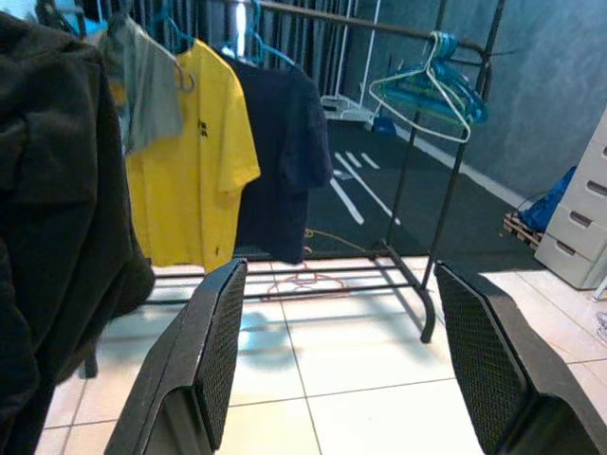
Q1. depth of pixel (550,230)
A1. 150.7 cm

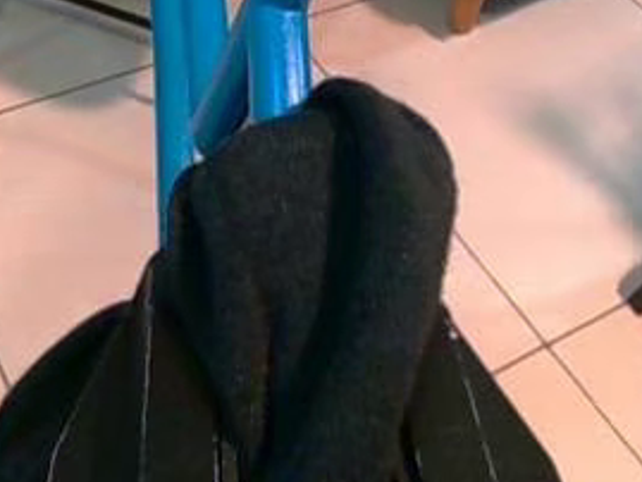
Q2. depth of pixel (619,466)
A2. 101.7 cm

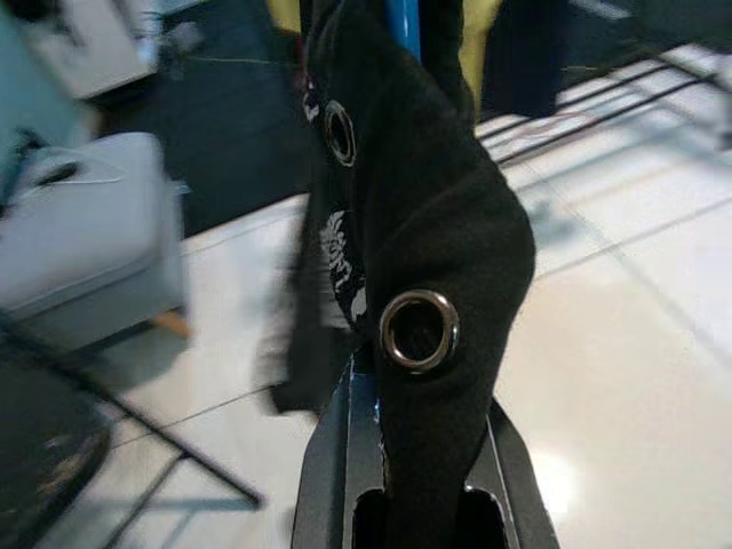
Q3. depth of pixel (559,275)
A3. 92.9 cm

